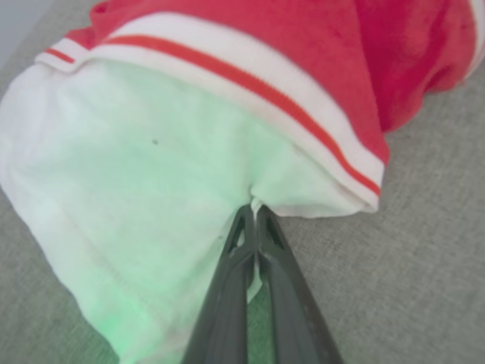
Operator: How far does the surface at <23, 292> lie from the point of view of this shot?
Robot: Estimated at 11.4 cm.
Operator: So which is further, the surface at <11, 249> or the surface at <463, 201>?
Robot: The surface at <11, 249> is further away.
Operator: Looking from the camera, how much further away is the surface at <39, 317> than the surface at <470, 334>?
Robot: The surface at <39, 317> sits 2.8 cm further back.
Operator: How far away does the surface at <481, 190> sit from the point where this was shot?
Robot: It's roughly 9.0 cm from the lens.
Operator: Straight-line distance, the surface at <23, 292> to the surface at <473, 92>?
Robot: 21.8 cm or so.
Operator: Distance of the surface at <473, 92> from the lens?
Robot: It's 9.8 cm away.
Operator: How far apart are the surface at <11, 249> and the surface at <470, 334> in real space, point to point?
Robot: That's roughly 19.7 cm.
